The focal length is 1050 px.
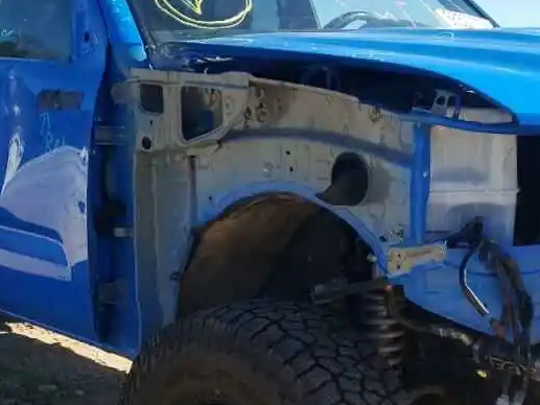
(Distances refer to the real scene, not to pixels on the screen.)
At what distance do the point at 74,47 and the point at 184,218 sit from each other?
0.69m

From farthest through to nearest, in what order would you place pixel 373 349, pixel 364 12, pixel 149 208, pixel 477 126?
pixel 364 12
pixel 149 208
pixel 373 349
pixel 477 126

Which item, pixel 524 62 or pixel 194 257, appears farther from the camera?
pixel 194 257

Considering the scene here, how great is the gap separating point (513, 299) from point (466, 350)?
38 centimetres

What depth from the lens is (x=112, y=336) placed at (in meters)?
3.35

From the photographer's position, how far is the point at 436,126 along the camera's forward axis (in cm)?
232

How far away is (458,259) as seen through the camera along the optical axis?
2325 millimetres

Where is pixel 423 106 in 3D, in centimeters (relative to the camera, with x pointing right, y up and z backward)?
(35, 22, -238)

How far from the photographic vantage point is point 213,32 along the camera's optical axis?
3.36 meters

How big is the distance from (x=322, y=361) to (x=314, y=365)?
2 cm

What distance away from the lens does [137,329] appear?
3.26m

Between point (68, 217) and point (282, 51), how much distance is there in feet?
3.27

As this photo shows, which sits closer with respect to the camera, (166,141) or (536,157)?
(536,157)

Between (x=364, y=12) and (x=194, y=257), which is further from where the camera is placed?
(x=364, y=12)

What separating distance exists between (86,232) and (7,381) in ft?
7.08

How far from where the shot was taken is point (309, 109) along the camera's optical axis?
8.61 feet

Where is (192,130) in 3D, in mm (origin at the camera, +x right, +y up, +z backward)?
(-216, 200, -2966)

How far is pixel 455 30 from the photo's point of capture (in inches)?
134

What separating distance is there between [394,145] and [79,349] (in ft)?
11.8

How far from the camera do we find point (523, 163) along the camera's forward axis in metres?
2.49

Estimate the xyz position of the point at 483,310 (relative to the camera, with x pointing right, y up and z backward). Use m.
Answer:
(0.47, -0.24, -2.29)

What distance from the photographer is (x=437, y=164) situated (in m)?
2.33

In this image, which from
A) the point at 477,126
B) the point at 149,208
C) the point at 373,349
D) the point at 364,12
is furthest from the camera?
the point at 364,12
